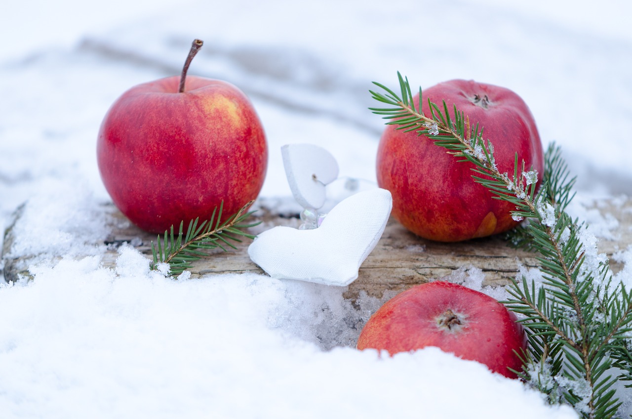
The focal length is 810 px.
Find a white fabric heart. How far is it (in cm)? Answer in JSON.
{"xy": [326, 241], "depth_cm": 31.7}
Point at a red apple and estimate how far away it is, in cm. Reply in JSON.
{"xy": [182, 150], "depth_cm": 34.8}
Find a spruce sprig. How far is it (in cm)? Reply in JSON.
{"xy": [200, 238], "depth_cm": 33.9}
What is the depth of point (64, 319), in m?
0.297
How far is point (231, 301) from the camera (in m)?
0.311
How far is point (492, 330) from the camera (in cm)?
27.9
